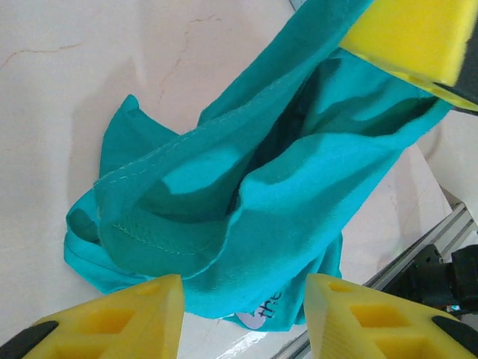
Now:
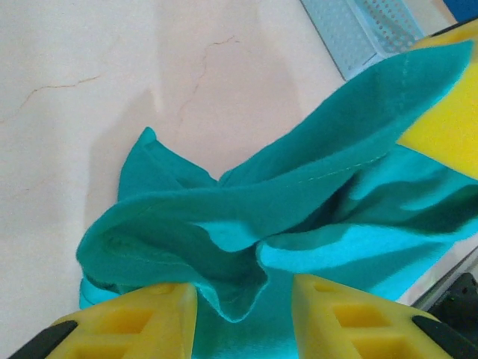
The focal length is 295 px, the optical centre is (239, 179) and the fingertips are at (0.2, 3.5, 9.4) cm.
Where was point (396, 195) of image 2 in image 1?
[350, 108]
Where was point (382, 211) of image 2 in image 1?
[340, 123]
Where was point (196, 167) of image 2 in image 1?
[177, 136]
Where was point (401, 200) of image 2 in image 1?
[355, 111]
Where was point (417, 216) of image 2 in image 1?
[367, 125]
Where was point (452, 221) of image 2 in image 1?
[399, 125]
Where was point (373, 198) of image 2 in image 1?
[332, 113]
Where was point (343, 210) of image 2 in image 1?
[309, 125]
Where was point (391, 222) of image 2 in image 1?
[349, 131]
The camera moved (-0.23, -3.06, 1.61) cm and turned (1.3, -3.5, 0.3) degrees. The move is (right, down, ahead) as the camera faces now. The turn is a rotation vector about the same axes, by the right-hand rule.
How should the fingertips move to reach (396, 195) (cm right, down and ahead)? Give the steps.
In image 1: (350, 108)
Lens distortion: small
Without the rotation = (350, 108) rotated by (-1.3, 3.5, -0.3) degrees = (370, 113)
Disparity in y = 113 - 195 = -82 px
Pixels from centre = 113 - 179 = -66 px
Depth = (focal length × move down - pixels from centre × move ahead) / disparity = (295 × (-3.06) - (-66) × 1.61) / (-82) = (-902.7 - (-106.26)) / (-82) = -796.44 / (-82) = 9.7 cm
Right of the camera = (x - centre x) × depth / focal length = (396 - 239) × 9.7 / 295 = 5.2 cm
Down from the camera = (y - centre y) × depth / focal length = (195 - 179) × 9.7 / 295 = 0.5 cm
Offset = (right, down, depth) - fingertips = (5.2, 0.5, 9.7) - (0.2, 3.5, 9.4) = (5.0, -3.0, 0.3) cm
Would the fingertips close on that exact spot? no
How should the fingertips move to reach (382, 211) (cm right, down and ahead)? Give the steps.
In image 1: (340, 123)
Lens distortion: small
Without the rotation = (340, 123) rotated by (-1.3, 3.5, -0.3) degrees = (360, 128)
Disparity in y = 128 - 211 = -83 px
Pixels from centre = 128 - 179 = -51 px
Depth = (focal length × move down - pixels from centre × move ahead) / disparity = (295 × (-3.06) - (-51) × 1.61) / (-83) = (-902.7 - (-82.11)) / (-83) = -820.59 / (-83) = 9.9 cm
Right of the camera = (x - centre x) × depth / focal length = (382 - 239) × 9.9 / 295 = 4.8 cm
Down from the camera = (y - centre y) × depth / focal length = (211 - 179) × 9.9 / 295 = 1.1 cm
Offset = (right, down, depth) - fingertips = (4.8, 1.1, 9.9) - (0.2, 3.5, 9.4) = (4.6, -2.4, 0.5) cm
Would the fingertips close on that exact spot? no
